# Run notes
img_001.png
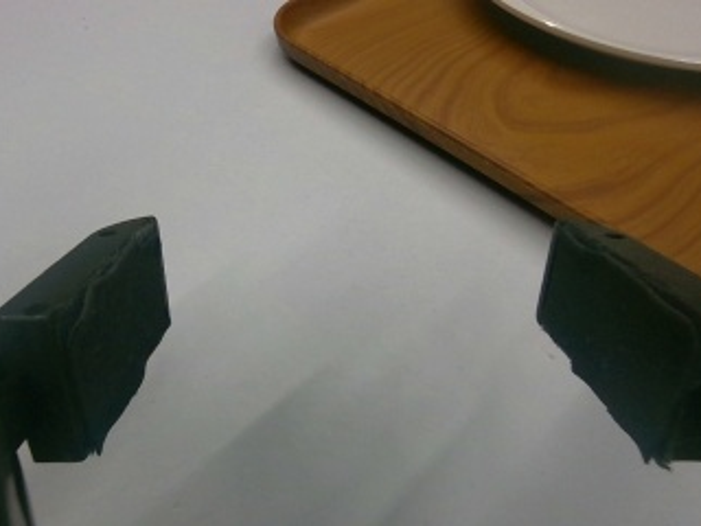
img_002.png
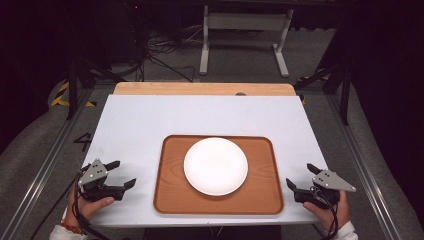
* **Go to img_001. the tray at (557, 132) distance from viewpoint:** 7.5 inches
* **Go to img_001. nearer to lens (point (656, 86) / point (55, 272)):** point (55, 272)
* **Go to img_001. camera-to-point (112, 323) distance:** 2.9 inches
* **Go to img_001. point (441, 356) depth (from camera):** 5.3 inches
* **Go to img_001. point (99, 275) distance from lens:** 2.9 inches
